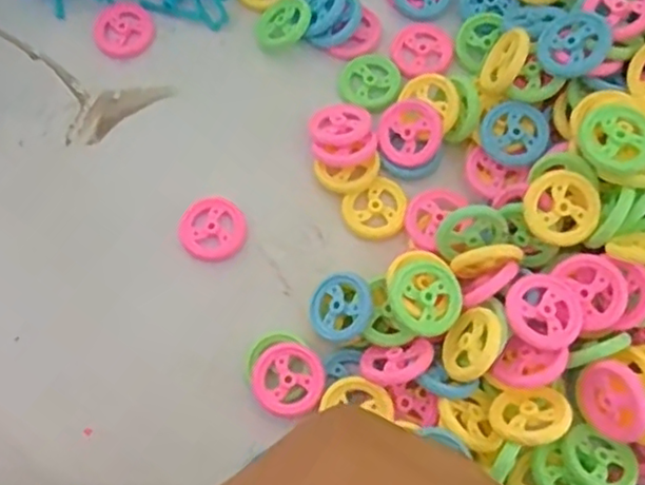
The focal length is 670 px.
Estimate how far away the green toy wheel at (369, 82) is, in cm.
32.4
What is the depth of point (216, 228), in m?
0.304
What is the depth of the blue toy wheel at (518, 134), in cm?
29.7
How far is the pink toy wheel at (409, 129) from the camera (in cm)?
30.5
